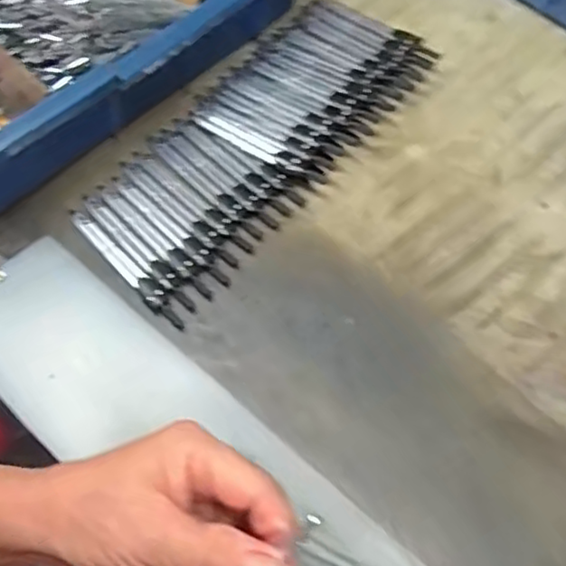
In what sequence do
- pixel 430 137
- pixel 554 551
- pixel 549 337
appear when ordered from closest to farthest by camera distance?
pixel 554 551 → pixel 549 337 → pixel 430 137

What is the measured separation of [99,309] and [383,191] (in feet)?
0.701

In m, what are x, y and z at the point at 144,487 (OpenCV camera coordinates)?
(-0.055, 0.080, 0.257)

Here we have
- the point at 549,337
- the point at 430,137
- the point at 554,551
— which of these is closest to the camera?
the point at 554,551

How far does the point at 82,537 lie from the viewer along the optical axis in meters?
0.248

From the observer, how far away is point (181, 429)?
27.3cm

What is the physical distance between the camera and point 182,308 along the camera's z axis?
0.415 m

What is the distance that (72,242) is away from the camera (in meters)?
0.428

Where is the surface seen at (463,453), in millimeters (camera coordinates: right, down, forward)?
(100, 96, 397)

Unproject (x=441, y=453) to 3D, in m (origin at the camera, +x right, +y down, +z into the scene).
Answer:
(0.087, 0.096, 0.396)

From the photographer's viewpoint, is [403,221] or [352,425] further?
[403,221]

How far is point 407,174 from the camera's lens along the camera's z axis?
1.589 ft

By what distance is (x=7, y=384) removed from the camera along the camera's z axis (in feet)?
1.236

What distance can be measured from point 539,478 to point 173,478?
0.230 metres

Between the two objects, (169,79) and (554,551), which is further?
(169,79)

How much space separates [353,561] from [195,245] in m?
0.208

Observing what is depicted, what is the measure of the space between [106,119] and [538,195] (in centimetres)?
30.4

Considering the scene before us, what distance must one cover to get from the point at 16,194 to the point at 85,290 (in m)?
0.086

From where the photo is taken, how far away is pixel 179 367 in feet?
1.295

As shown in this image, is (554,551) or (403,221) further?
(403,221)

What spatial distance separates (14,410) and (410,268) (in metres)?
0.264

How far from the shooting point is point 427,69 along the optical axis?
1.716ft

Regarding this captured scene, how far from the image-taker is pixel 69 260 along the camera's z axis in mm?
414
